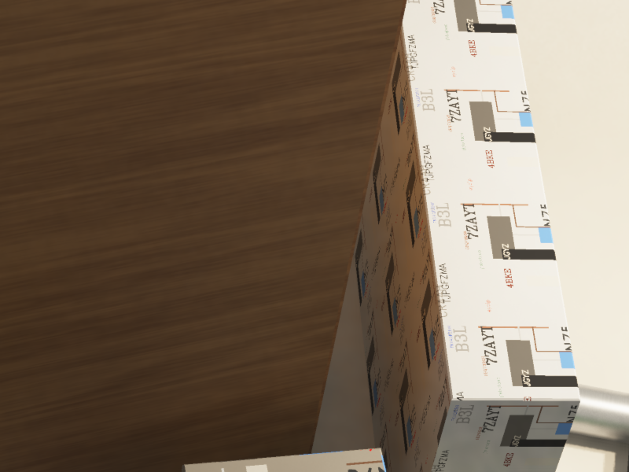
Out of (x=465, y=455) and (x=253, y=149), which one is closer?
(x=253, y=149)

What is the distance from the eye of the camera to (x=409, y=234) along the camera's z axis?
121.4cm

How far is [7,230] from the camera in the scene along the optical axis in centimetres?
95.2

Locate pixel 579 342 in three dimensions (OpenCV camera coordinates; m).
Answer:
(0.147, 0.059, 1.367)

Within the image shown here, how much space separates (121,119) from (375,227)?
0.408m

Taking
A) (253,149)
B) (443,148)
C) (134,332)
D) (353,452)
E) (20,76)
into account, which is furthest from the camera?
(443,148)

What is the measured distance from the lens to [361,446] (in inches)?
51.46

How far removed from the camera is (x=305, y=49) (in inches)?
36.48

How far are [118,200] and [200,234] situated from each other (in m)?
0.049

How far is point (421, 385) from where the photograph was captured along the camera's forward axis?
3.864 feet

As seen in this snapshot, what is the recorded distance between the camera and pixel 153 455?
1.117 metres

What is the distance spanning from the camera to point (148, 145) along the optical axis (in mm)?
940

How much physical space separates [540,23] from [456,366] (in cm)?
45.0

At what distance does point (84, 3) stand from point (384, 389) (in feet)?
1.511

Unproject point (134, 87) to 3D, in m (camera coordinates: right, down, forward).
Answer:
(-0.067, -0.055, 0.910)

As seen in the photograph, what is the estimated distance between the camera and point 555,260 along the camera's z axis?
1161 mm

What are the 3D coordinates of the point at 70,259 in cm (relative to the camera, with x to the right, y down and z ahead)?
(-9.7, 0.9, 98.0)

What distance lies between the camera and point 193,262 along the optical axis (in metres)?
1.010

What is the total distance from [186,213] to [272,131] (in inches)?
2.05

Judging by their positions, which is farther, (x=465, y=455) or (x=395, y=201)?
(x=395, y=201)

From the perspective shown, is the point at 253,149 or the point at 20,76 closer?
the point at 20,76

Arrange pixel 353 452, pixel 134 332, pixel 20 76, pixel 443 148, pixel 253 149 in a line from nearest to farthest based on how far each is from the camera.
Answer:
pixel 20 76 → pixel 253 149 → pixel 134 332 → pixel 353 452 → pixel 443 148

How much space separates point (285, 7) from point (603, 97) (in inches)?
23.99
